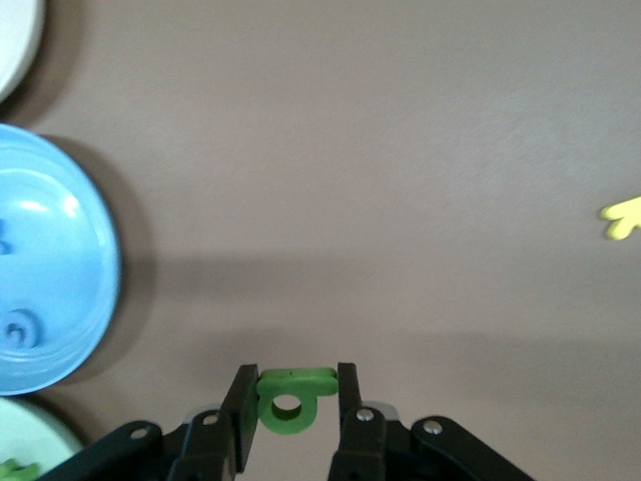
distance camera the spot at (98, 371)
[cm]
Answer: 30.4 centimetres
Where along the depth axis is the spot at (425, 57), counting from the camera in cm?
Answer: 25.8 centimetres
What's the depth of the spot at (603, 17) in this frame in cm?
Answer: 24.4 centimetres
Which is the far one, the spot at (119, 198) or the spot at (69, 466)?
Answer: The spot at (119, 198)
